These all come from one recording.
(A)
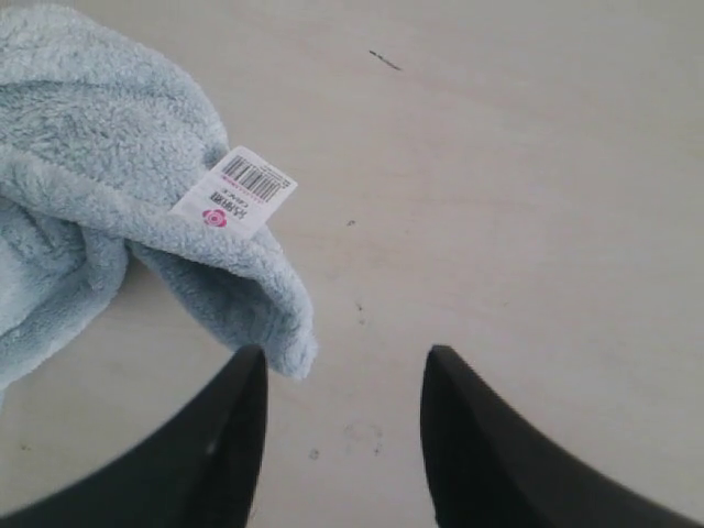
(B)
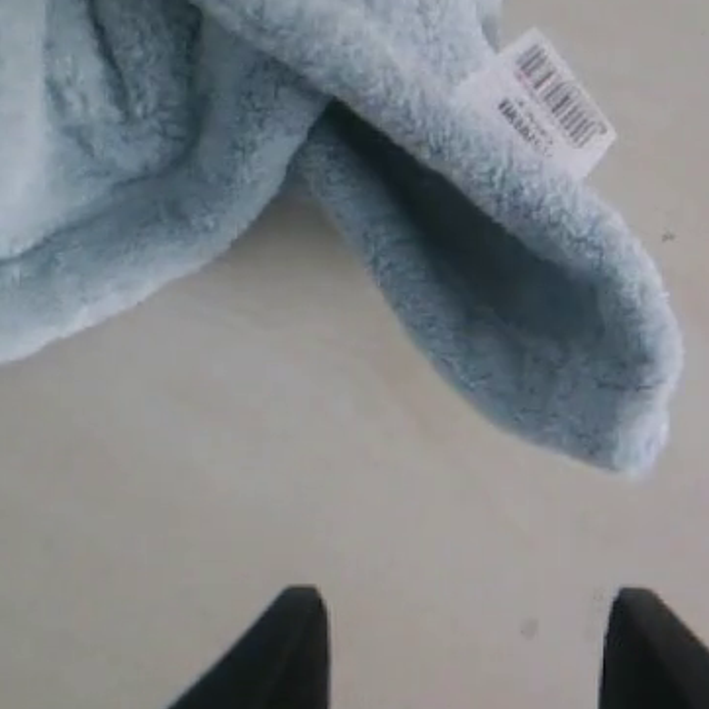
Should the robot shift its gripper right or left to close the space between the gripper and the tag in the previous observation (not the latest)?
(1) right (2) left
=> 2
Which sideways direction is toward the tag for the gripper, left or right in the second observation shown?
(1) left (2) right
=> 2
